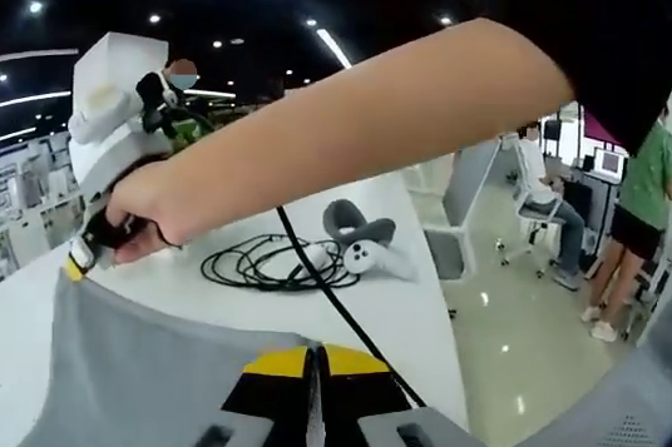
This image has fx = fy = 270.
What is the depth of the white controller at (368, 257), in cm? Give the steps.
True size ≈ 11.5 cm
Opposite edges: (343, 255), (407, 262)
Apparent size = √((407 - 343)² + (262 - 255)²) = 64 px
Distance from the camera = focal length · true size / apparent size = 270 · 11.5 / 64 = 48.5 cm
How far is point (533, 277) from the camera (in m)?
1.74
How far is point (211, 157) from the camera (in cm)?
11.6
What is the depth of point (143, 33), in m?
2.22
